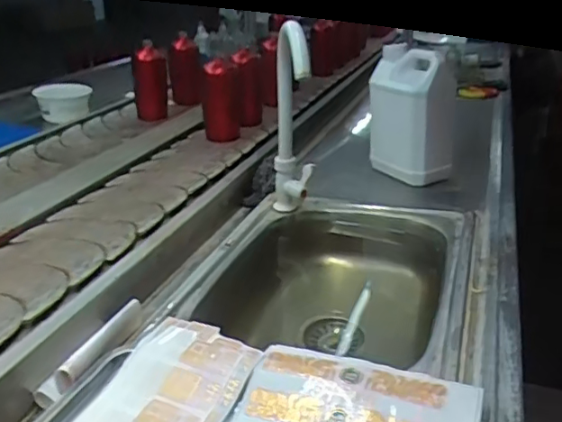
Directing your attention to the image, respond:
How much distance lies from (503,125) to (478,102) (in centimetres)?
25.3

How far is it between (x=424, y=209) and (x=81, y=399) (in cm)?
57.9

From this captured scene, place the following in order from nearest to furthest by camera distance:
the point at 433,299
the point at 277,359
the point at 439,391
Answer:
the point at 439,391, the point at 277,359, the point at 433,299

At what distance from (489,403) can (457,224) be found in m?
0.394

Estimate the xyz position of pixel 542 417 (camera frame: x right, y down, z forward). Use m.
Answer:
(0.495, 0.391, 1.074)

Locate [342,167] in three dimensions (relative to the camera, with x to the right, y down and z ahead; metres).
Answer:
(0.120, -0.085, 1.106)

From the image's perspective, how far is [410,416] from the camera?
0.492 meters

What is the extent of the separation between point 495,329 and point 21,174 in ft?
3.041

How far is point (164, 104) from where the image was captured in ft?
4.986

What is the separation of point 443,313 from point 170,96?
1205 mm

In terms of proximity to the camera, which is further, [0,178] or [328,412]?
[0,178]

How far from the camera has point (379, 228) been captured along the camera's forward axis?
36.62 inches

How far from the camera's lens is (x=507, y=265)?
738 millimetres

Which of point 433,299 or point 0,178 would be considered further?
point 0,178

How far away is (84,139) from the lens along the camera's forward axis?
1288mm

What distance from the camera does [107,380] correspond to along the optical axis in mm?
561

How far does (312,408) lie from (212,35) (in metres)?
2.413

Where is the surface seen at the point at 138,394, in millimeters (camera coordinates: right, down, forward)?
(-137, 176, 547)

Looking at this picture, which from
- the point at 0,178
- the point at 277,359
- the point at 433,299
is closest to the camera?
the point at 277,359

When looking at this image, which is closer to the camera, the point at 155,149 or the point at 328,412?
the point at 328,412

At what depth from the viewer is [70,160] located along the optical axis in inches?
47.08

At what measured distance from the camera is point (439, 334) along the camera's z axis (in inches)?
24.06

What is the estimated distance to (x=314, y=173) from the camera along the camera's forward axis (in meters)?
1.141
